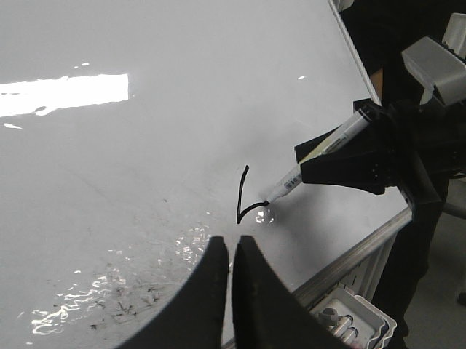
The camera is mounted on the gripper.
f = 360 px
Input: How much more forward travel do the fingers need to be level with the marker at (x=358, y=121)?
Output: ~19 centimeters
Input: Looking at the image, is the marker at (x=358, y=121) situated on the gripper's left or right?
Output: right
